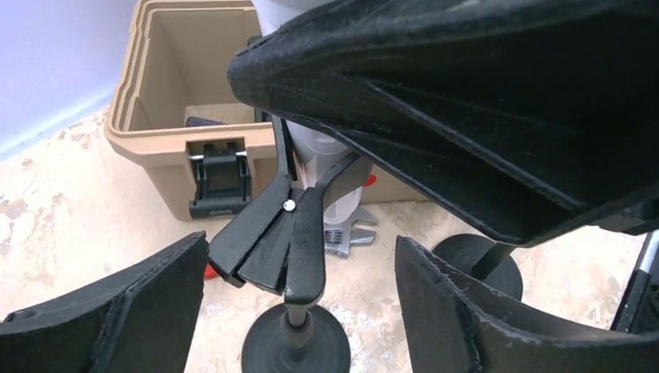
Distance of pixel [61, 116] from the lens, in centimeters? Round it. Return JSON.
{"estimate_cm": 55}
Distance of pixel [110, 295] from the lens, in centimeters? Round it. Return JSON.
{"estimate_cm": 9}
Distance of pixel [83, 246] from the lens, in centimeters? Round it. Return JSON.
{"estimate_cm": 44}
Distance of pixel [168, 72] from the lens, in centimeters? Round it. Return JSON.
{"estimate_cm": 47}
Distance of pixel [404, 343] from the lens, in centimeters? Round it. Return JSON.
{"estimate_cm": 41}
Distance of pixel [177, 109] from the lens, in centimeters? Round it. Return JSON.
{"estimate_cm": 50}
